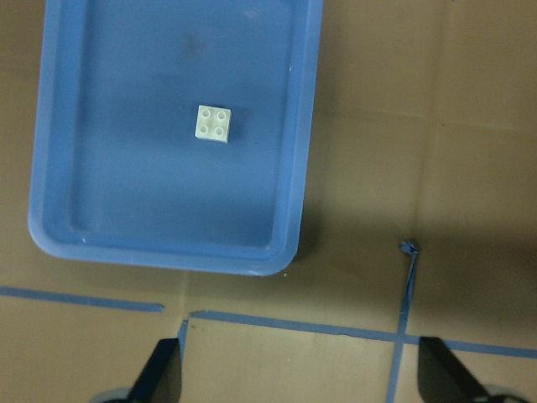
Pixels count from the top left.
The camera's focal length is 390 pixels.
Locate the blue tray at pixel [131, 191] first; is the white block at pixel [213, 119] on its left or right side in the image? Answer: right
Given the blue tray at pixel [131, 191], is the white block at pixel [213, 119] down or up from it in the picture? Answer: up
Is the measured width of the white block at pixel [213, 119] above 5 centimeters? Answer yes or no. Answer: No
